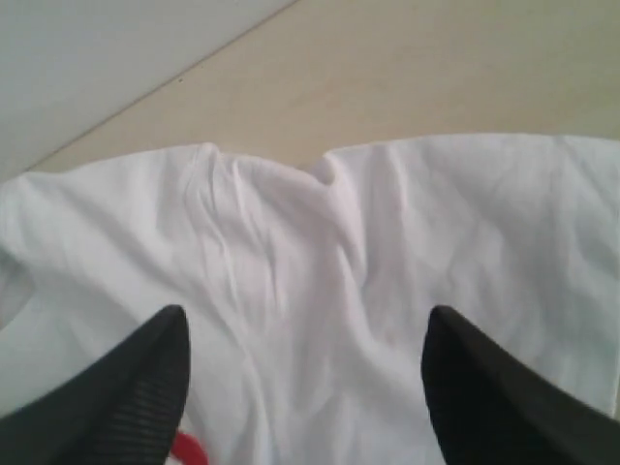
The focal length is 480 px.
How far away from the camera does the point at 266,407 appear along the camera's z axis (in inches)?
8.89

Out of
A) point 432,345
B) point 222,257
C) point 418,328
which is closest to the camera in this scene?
point 432,345

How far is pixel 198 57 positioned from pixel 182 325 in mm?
215

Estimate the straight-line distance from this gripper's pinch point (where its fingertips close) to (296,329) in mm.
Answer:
106

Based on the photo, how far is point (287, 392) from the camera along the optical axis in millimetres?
220

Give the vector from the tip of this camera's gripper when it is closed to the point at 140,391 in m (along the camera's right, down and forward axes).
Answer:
(-0.030, 0.000, -0.033)

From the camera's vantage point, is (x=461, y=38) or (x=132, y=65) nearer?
(x=461, y=38)

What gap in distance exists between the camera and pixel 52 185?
0.293 m

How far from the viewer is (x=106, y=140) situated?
1.064ft

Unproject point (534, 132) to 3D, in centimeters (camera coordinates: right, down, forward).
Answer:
(8.9, -3.2, 19.0)

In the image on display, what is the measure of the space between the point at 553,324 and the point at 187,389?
13.0cm

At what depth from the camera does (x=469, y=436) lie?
9.1cm

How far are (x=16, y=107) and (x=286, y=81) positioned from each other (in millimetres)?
170

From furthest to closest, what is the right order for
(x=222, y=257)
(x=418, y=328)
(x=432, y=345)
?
(x=222, y=257)
(x=418, y=328)
(x=432, y=345)

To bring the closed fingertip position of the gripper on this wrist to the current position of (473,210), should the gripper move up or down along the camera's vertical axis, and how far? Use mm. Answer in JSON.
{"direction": "up", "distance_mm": 33}

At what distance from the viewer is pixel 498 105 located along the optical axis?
199 mm

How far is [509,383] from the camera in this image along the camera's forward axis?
0.082m

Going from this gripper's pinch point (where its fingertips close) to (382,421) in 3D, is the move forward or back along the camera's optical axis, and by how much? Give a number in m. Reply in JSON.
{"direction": "forward", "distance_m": 0.074}

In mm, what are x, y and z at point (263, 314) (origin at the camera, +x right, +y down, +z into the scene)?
(-22, 50, 234)

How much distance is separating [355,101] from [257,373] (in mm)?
140

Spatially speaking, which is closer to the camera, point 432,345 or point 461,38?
point 432,345

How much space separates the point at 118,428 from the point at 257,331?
15.9 cm

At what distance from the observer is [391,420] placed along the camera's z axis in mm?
192

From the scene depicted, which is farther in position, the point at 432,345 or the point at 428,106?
the point at 428,106

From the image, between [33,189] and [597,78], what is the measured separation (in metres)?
0.302

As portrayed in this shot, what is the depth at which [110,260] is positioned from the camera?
282 mm

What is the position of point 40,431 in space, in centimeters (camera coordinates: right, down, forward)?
(-3.6, 3.0, 6.5)
